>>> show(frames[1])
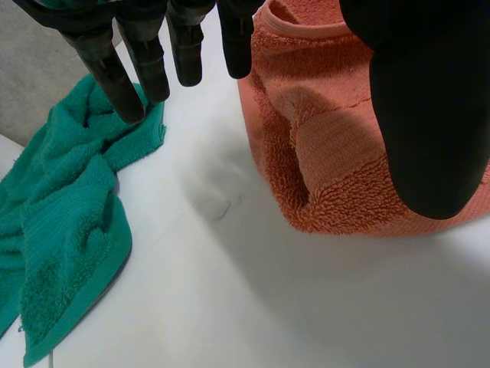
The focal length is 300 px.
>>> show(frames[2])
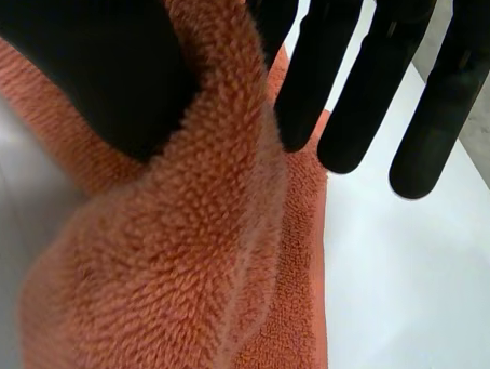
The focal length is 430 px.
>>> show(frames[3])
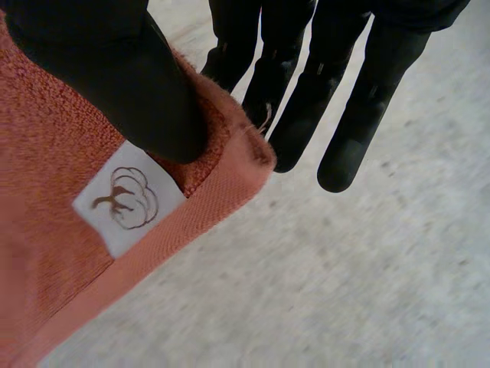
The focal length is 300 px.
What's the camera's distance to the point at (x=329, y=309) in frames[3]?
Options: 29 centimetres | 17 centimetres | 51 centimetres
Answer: 51 centimetres
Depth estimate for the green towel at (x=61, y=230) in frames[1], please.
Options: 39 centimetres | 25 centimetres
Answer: 25 centimetres
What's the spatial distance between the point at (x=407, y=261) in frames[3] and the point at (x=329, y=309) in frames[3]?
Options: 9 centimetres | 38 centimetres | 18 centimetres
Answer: 18 centimetres
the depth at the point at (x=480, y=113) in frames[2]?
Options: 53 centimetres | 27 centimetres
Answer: 53 centimetres
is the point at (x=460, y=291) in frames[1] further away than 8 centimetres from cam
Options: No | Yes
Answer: Yes
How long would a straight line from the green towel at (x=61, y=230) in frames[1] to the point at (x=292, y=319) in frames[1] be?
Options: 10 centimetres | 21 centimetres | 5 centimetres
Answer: 21 centimetres
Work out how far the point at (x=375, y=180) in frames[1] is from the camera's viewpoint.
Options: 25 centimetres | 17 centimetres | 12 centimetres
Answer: 12 centimetres
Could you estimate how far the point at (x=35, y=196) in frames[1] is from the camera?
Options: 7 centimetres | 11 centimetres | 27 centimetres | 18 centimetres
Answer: 27 centimetres
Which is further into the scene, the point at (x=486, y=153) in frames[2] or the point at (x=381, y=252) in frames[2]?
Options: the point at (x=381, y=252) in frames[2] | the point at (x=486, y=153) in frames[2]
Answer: the point at (x=486, y=153) in frames[2]
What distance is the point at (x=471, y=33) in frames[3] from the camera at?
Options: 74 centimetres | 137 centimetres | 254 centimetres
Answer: 74 centimetres
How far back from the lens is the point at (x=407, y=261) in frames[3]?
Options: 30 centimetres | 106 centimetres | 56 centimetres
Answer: 56 centimetres
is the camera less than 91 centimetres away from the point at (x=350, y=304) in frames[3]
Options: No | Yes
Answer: Yes
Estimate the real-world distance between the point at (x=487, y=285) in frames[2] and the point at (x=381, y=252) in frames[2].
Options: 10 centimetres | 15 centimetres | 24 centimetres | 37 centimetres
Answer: 15 centimetres
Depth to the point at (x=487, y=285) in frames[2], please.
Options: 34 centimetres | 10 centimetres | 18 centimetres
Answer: 34 centimetres
